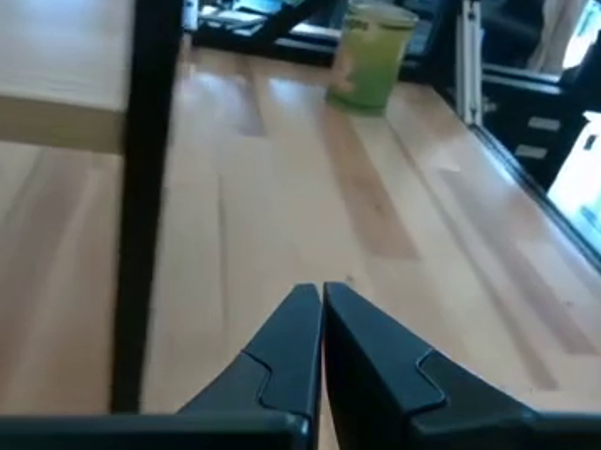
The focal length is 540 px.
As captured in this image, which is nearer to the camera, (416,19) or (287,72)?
(416,19)

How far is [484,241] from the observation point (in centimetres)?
39.4

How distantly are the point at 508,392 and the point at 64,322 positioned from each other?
21.8 cm

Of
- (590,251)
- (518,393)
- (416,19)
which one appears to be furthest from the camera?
(416,19)

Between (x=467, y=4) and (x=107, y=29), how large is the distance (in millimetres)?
545

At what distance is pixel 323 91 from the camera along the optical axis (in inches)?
22.47

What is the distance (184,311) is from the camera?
268 millimetres

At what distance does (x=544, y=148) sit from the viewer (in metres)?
0.715

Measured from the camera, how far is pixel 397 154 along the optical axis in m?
0.480

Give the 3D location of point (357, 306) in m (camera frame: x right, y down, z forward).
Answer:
(0.010, 0.014, 0.095)

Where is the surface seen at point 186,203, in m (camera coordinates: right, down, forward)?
(-0.073, -0.014, 0.343)

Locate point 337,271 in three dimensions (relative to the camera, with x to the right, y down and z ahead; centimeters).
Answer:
(2.1, 2.8, 32.4)

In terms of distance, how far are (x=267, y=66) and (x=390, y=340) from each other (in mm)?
553

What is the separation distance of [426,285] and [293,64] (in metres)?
0.373

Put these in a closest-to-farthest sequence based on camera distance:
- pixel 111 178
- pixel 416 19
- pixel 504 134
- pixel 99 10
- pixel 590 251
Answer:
pixel 99 10 → pixel 111 178 → pixel 590 251 → pixel 416 19 → pixel 504 134

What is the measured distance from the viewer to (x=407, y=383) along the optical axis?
0.067 meters

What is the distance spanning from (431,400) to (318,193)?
0.335 m

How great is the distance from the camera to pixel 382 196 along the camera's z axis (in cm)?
41.4

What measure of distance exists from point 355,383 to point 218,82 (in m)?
0.477

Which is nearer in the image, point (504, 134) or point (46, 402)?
point (46, 402)

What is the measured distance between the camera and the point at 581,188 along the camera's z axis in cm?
212.9

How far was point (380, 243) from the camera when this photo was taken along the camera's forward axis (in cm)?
36.1

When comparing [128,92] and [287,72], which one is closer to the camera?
[128,92]
